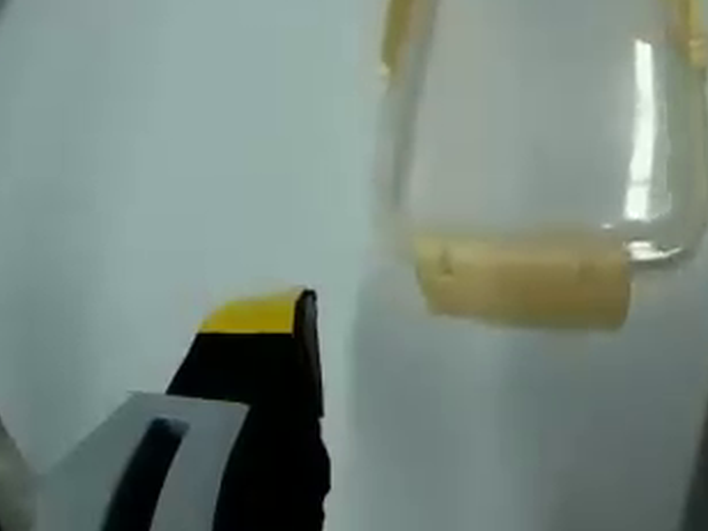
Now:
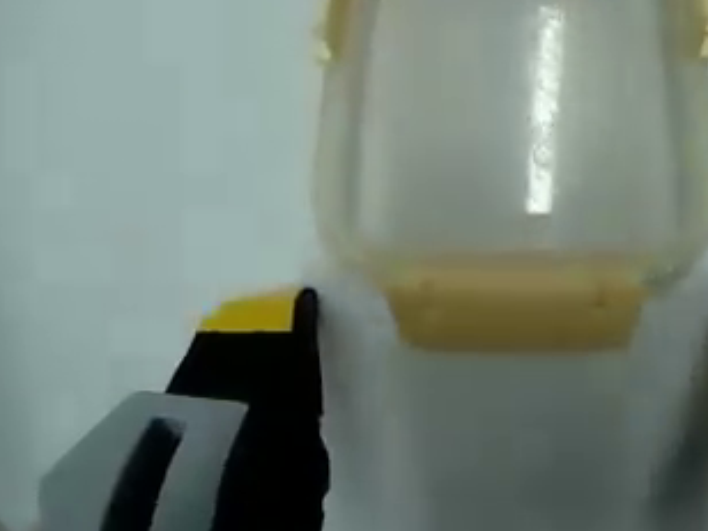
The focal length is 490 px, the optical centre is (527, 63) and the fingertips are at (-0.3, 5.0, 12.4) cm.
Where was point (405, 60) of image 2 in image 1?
[451, 75]
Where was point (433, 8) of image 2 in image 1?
[480, 32]
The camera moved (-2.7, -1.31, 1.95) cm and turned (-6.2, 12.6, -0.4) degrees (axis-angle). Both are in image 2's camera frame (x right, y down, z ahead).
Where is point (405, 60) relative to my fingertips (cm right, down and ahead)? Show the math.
Same point in image 1: (451, 75)
Lens distortion: small
Without the rotation = (451, 75) rotated by (6.2, -12.6, 0.4) degrees = (334, 20)
Disparity in x = 334 − 405 = -71 px
Pixels from centre = 334 − 527 = -193 px
Depth = (focal length × move right − pixels from centre × move ahead) / disparity = (490 × (-2.7) − (-193) × 1.95) / (-71) = (-1323 − (-376.35)) / (-71) = -946.65 / (-71) = 13.3 cm
Right of the camera = (x − centre x) × depth / focal length = (405 − 527) × 13.3 / 490 = -3.3 cm
Down from the camera = (y − centre y) × depth / focal length = (60 − 63) × 13.3 / 490 = -0.1 cm
From the fingertips = (right, down, depth) − fingertips = (-3.3, -0.1, 13.3) − (-0.3, 5.0, 12.4) = (-3.0, -5.1, 0.9) cm
If I closed now, would that point be between the fingertips? no
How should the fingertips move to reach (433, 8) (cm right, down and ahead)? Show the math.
Same point in image 1: (480, 32)
Lens distortion: small
Without the rotation = (480, 32) rotated by (6.2, -12.6, 0.4) degrees = (366, -26)
Disparity in x = 366 − 433 = -67 px
Pixels from centre = 366 − 527 = -161 px
Depth = (focal length × move right − pixels from centre × move ahead) / disparity = (490 × (-2.7) − (-161) × 1.95) / (-67) = (-1323 − (-313.95)) / (-67) = -1009.05 / (-67) = 15.1 cm
Right of the camera = (x − centre x) × depth / focal length = (433 − 527) × 15.1 / 490 = -2.9 cm
Down from the camera = (y − centre y) × depth / focal length = (8 − 63) × 15.1 / 490 = -1.7 cm
From the fingertips = (right, down, depth) − fingertips = (-2.9, -1.7, 15.1) − (-0.3, 5.0, 12.4) = (-2.6, -6.7, 2.7) cm
If I closed now, would that point be between the fingertips? no
